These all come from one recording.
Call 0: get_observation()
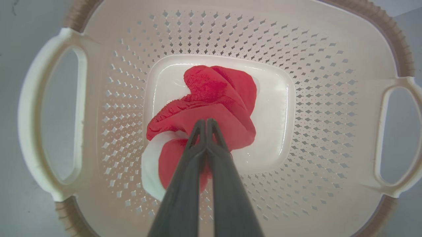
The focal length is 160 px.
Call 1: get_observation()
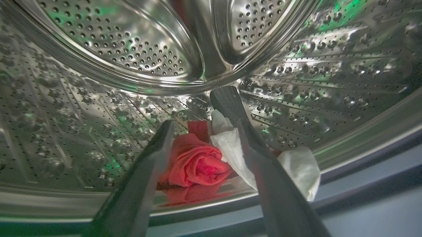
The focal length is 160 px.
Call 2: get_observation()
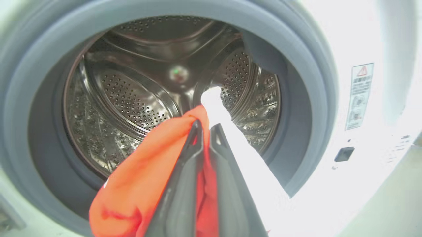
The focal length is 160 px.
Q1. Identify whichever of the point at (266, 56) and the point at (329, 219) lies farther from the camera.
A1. point at (329, 219)

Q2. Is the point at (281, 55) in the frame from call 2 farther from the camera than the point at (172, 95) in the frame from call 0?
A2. nope

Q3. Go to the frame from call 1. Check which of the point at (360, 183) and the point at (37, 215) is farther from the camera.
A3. point at (360, 183)

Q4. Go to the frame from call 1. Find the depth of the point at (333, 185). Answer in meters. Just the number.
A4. 0.147

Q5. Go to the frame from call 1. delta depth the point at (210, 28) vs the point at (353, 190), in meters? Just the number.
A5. 0.202

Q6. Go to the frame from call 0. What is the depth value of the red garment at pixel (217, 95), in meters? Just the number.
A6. 0.235

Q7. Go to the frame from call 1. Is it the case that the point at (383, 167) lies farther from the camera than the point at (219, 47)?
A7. nope

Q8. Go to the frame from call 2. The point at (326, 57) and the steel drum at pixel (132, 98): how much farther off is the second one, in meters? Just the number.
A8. 0.394

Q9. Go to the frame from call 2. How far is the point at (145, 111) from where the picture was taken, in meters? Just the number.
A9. 0.559

